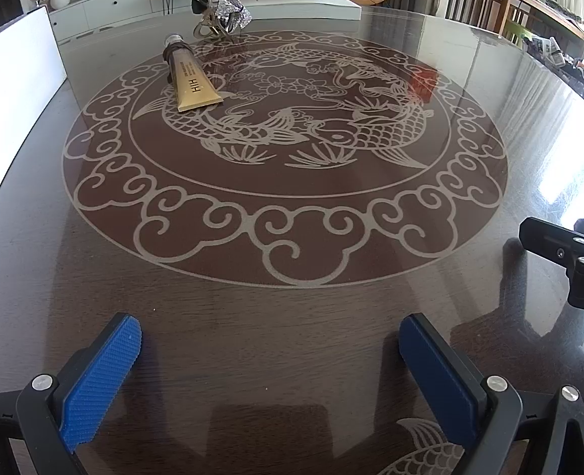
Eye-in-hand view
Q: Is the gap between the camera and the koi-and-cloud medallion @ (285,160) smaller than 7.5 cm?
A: Nope.
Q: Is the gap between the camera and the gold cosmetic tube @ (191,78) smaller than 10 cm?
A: Nope.
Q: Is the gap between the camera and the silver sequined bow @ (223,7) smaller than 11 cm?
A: Nope.
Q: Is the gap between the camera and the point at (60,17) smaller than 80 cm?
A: Nope.
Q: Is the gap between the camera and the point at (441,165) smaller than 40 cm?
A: Yep.
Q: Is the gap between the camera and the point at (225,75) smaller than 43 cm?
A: Yep.
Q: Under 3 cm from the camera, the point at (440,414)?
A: Nope.
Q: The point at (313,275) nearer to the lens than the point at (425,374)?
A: Nope.
